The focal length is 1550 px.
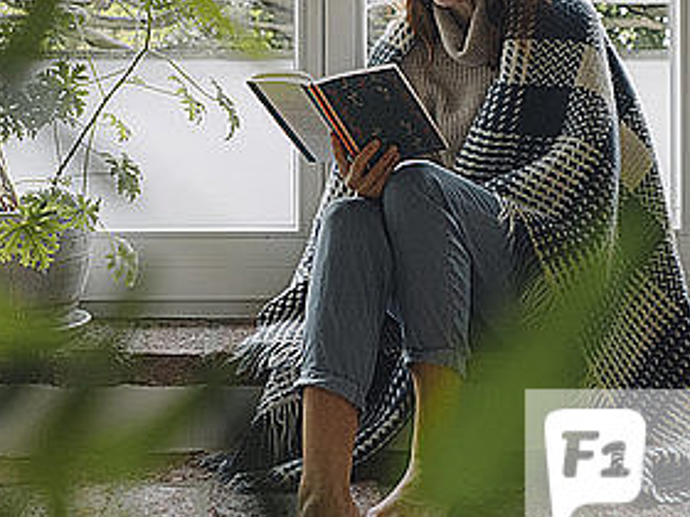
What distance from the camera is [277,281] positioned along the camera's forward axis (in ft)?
10.5

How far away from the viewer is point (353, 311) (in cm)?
242

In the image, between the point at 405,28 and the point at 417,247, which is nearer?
the point at 417,247

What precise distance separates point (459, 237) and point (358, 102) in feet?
0.90

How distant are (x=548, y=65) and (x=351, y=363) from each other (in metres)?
0.67

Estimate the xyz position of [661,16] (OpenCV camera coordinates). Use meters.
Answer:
(0.66, -0.51, 3.22)

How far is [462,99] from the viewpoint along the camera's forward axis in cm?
280

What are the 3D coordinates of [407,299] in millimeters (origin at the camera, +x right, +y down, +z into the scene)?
(98, 63, 2418)

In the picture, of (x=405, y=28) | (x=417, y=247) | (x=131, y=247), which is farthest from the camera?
(x=405, y=28)

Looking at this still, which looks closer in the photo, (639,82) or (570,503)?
(570,503)

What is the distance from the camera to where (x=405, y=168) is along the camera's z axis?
246 centimetres

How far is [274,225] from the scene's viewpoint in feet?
10.6

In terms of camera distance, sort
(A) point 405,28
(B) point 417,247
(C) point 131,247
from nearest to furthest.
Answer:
(C) point 131,247, (B) point 417,247, (A) point 405,28

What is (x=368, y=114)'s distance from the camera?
2.51 meters

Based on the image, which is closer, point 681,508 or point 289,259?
point 681,508

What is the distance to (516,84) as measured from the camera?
269cm

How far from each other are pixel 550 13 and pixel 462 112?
0.77 ft

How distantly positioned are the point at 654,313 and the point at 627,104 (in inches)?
15.6

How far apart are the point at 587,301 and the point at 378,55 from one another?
2.71 meters

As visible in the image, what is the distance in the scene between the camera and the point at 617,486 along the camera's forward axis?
2563mm

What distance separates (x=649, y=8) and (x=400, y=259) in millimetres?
1090

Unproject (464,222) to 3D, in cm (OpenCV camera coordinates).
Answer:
(19, -6, 251)

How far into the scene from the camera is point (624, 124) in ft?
9.28
